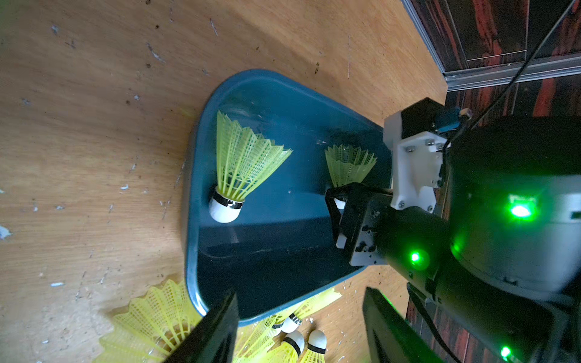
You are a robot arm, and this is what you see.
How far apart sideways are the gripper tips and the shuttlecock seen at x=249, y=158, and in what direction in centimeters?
To line the gripper up with the shuttlecock seen at x=249, y=158, it needs to move 3.5 cm left.
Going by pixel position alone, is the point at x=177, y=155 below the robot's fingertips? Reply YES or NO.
NO.
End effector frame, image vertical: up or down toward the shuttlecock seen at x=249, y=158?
In the camera picture, the jaws need to travel toward the shuttlecock seen at x=249, y=158 by going up.
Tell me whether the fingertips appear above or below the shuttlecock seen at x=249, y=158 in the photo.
The fingertips appear below the shuttlecock seen at x=249, y=158 in the photo.
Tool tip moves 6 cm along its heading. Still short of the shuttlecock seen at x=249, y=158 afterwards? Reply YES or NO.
YES
